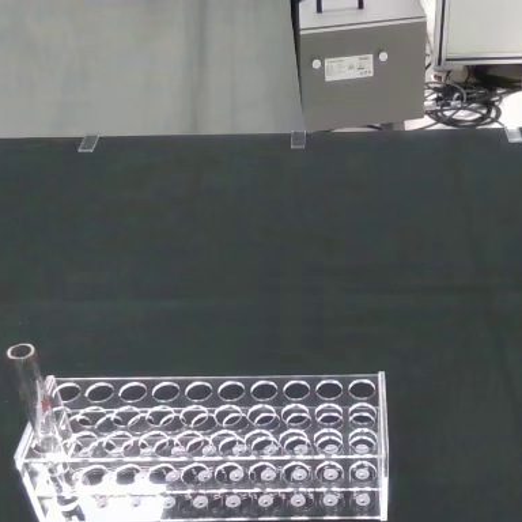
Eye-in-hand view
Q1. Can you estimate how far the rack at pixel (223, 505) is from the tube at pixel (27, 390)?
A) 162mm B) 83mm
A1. A) 162mm

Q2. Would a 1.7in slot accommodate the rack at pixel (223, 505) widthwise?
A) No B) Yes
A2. A) No

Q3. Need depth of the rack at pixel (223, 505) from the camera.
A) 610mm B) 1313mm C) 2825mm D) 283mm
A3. A) 610mm

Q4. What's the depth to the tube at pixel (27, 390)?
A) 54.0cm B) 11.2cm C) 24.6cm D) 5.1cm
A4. A) 54.0cm

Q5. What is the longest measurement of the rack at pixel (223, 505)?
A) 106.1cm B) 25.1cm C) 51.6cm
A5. B) 25.1cm

